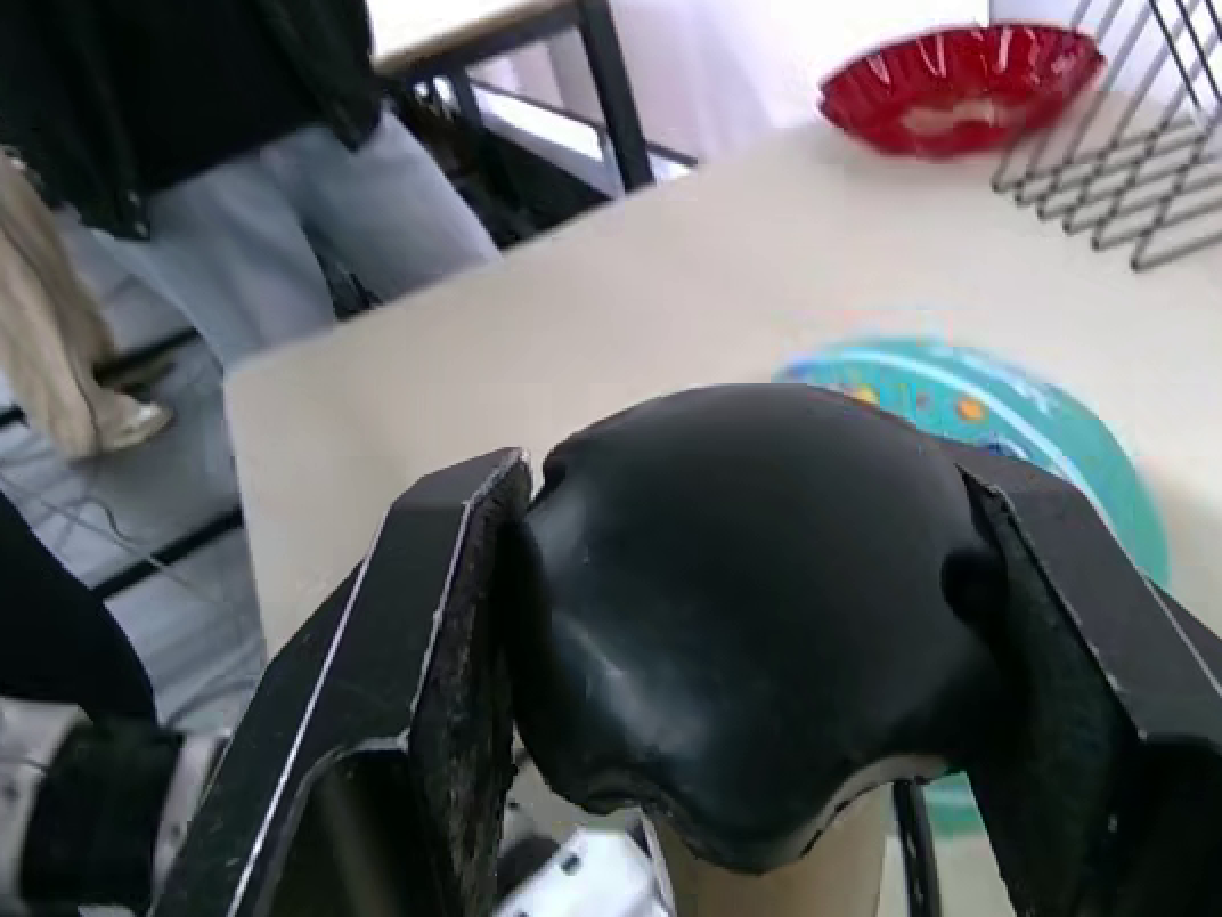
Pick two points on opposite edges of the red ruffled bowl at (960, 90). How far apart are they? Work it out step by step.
Physical size ≈ 22.5 cm
Endpoints: (825, 116), (1103, 64)
Apparent size = √((1103 - 825)² + (116 - 64)²) = 283 px
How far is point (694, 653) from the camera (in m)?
0.064
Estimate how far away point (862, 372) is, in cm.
28.0
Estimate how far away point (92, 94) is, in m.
0.882
